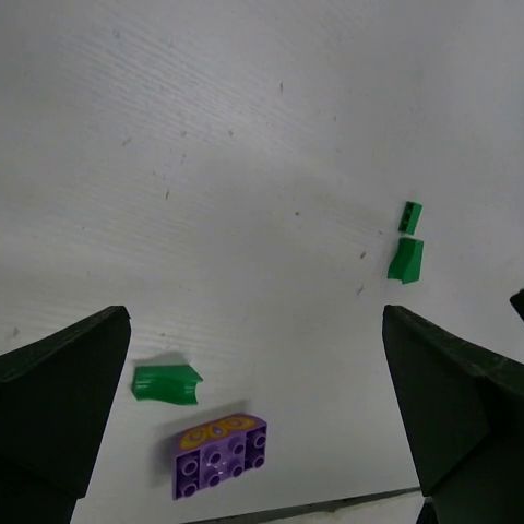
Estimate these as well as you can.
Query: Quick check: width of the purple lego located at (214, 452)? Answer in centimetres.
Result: approximately 3.6 cm
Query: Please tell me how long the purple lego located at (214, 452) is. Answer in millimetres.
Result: approximately 59 mm
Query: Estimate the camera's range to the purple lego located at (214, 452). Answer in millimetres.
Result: approximately 247 mm
